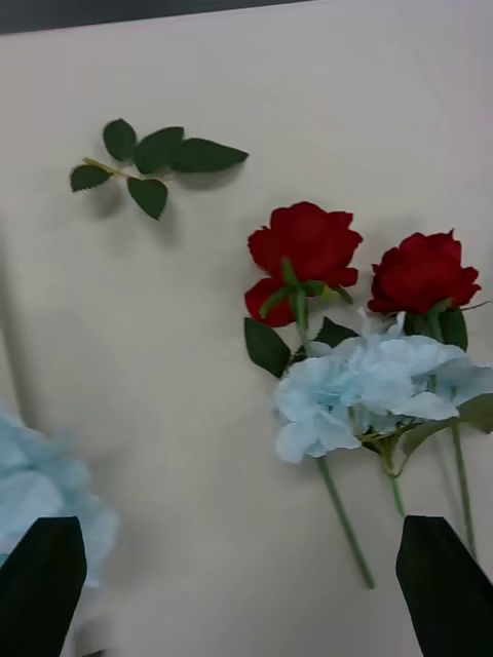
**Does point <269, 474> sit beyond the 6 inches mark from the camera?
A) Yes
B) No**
A)

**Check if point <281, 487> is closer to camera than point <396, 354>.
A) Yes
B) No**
B)

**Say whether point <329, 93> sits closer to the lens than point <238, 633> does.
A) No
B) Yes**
A)

